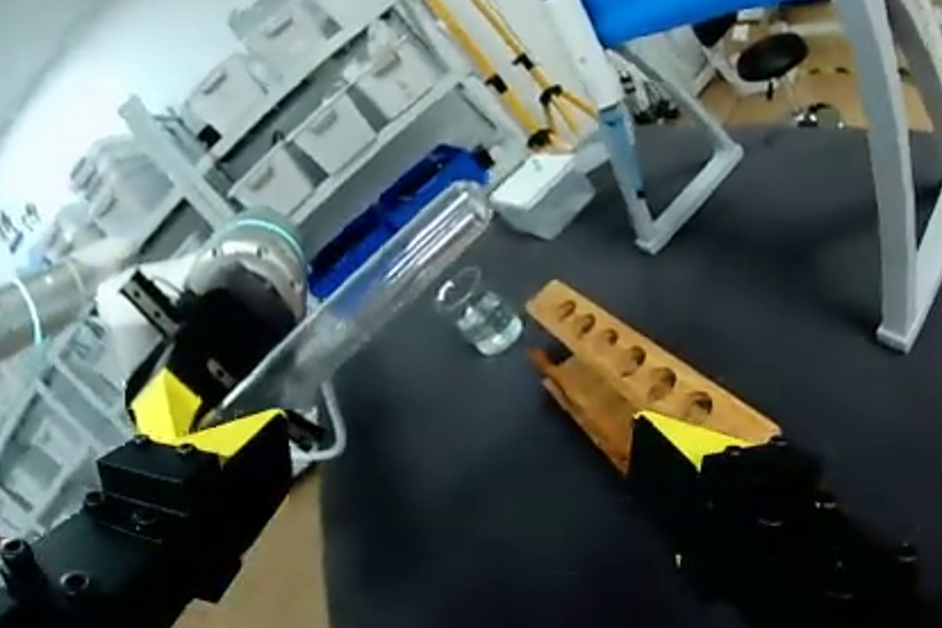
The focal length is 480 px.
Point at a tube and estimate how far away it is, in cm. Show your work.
Position in the image: (287, 378)
Endpoints: (334, 291), (374, 331)
Size in pixels = sqrt((374 - 334)^2 + (331 - 291)^2) = 57 px
Actual size: about 2.0 cm
Depth = focal length * actual size / size in pixels = 480 * 2.0 / 57 = 16.8 cm
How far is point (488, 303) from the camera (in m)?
0.51
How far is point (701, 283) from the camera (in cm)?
38.3
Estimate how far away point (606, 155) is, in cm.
65.5
